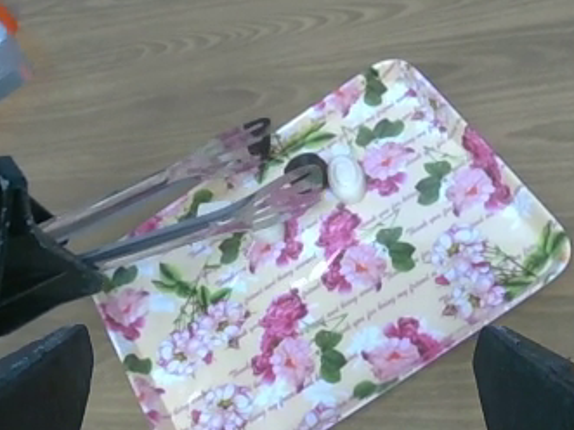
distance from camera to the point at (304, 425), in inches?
approx. 16.9 inches
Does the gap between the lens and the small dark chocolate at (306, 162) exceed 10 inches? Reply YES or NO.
YES
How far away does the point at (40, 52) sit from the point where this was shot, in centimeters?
approx. 68.3 centimeters
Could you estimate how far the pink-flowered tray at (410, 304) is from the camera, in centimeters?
approx. 44.5 centimeters
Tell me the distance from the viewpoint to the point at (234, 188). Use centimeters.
approx. 53.0 centimeters
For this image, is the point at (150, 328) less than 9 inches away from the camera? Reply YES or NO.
NO
